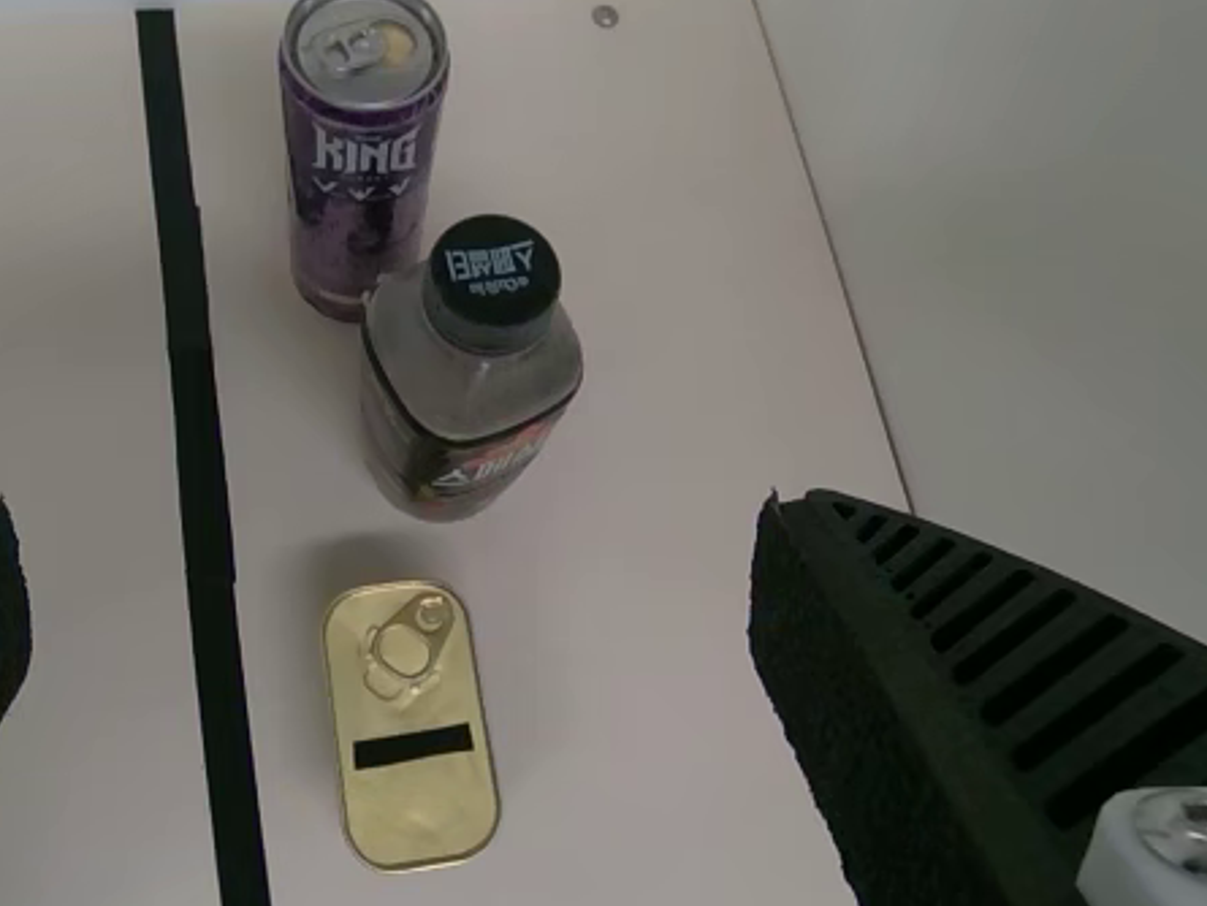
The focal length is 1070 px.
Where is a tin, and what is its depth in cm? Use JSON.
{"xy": [419, 785], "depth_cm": 37.6}
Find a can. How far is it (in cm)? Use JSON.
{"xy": [364, 58], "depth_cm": 34.9}
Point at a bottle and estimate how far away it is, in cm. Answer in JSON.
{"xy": [473, 362], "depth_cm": 32.7}
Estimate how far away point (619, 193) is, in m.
0.523
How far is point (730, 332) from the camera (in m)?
0.505
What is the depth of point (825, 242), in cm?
52.8
